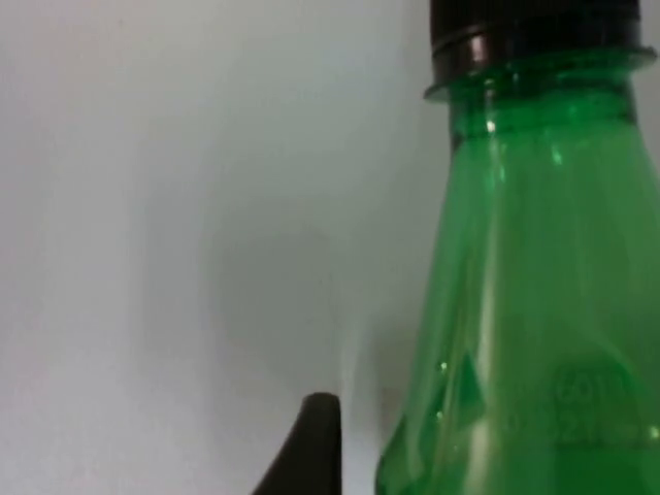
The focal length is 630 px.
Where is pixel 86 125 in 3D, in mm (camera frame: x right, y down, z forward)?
(-51, -30, 134)

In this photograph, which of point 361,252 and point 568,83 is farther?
point 361,252

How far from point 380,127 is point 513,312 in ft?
0.189

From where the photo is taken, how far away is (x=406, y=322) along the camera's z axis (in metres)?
0.132

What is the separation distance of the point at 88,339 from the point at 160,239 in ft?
0.090

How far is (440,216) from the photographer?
0.425 ft

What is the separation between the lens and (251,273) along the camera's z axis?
5.27 inches

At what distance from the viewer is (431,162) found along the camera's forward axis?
129 mm

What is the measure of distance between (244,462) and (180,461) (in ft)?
0.047

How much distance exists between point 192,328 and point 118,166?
3.8 centimetres

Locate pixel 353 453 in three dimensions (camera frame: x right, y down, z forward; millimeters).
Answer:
(5, 40, 135)

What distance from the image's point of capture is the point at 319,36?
12.8cm

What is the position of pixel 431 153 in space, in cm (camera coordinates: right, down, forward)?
(2.1, -2.3, 12.8)

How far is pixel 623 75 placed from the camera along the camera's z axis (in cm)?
9.1

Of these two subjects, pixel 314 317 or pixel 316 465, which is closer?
pixel 316 465

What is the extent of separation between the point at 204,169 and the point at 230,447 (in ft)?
0.198

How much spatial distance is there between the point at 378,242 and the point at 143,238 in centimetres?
5.0

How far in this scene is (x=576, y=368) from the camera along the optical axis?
0.082 meters

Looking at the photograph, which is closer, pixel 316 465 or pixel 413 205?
pixel 316 465

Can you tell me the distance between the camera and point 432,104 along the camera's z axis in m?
0.128

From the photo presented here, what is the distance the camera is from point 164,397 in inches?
5.43
